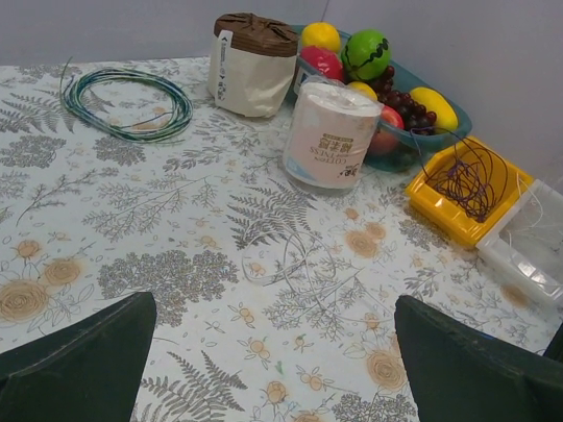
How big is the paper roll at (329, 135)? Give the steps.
Real span ≈ 13.9 cm
Edge pixels: (315, 186), (344, 87)
Apparent span = √((344 - 315)² + (186 - 87)²) = 103 px
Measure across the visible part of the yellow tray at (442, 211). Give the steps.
Real span ≈ 12.1 cm
Edge pixels: (432, 158), (501, 216)
Apparent span = √((501 - 432)² + (216 - 158)²) = 90 px
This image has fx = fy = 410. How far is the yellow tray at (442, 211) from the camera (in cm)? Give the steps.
Distance from the camera = focal length · real span / apparent span = 410 · 12.1 / 90 = 55.1 cm
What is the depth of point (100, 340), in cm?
10.6
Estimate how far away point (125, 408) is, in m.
0.12
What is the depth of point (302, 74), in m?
0.64
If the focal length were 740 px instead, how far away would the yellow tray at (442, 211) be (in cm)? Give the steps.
Distance from the camera = focal length · real span / apparent span = 740 · 12.1 / 90 = 99.5 cm
